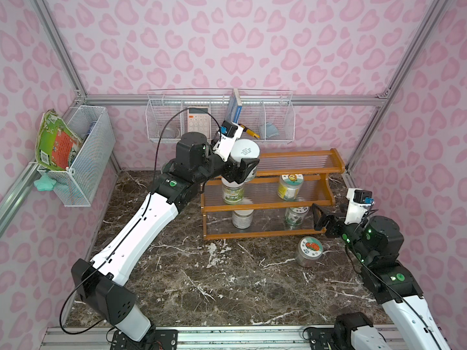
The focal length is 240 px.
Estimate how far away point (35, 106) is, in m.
0.742
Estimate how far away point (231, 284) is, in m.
0.866
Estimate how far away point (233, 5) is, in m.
0.762
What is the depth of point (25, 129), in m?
0.705
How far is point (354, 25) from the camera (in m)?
0.798
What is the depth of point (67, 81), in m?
0.886
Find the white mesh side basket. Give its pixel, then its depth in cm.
(77, 185), 74.2 cm
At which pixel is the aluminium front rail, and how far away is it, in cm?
(277, 347), 74.1 cm
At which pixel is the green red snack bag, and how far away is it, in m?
(57, 146), 0.755 m
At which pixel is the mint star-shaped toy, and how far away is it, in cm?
(45, 182), 63.9 cm
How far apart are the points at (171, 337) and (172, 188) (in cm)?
52.1
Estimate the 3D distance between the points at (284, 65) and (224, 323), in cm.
92.8
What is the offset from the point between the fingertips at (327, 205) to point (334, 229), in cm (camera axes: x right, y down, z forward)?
-2.1, 5.8, -8.7
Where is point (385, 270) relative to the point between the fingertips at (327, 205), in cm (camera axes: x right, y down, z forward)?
3.4, 12.4, -20.3
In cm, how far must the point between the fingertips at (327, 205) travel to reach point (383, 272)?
24.5
